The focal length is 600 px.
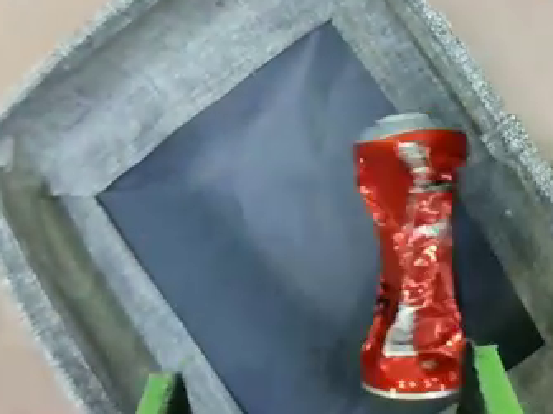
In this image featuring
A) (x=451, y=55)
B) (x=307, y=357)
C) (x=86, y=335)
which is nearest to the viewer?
(x=451, y=55)

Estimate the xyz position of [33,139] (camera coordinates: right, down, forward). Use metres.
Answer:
(-0.128, -0.036, 0.297)

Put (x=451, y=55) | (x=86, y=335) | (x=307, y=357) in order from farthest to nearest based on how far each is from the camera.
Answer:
(x=307, y=357) → (x=86, y=335) → (x=451, y=55)

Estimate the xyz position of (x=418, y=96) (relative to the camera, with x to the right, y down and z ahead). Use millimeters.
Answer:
(69, -54, 283)

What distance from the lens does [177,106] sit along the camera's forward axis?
314 mm

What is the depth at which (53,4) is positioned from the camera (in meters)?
0.341

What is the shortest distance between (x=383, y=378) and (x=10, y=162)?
8.36 inches

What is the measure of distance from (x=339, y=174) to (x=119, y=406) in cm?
15.7

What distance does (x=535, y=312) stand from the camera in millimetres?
278

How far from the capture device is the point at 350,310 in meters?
0.303

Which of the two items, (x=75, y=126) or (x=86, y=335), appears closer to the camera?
(x=86, y=335)

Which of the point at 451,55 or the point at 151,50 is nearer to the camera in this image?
the point at 451,55

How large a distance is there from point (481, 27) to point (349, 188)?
0.109 meters

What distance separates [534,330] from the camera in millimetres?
279

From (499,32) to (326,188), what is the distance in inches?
4.81

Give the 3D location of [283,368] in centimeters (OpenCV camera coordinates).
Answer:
(0.3, 8.6, 31.1)

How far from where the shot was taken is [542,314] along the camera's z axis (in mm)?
276

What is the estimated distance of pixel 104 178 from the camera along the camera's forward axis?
0.322 metres

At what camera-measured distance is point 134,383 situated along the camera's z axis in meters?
0.295

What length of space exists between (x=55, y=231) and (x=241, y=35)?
0.144 meters

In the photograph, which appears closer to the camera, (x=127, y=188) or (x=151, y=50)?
(x=151, y=50)

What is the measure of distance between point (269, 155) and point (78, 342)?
134mm

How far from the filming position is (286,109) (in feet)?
0.999
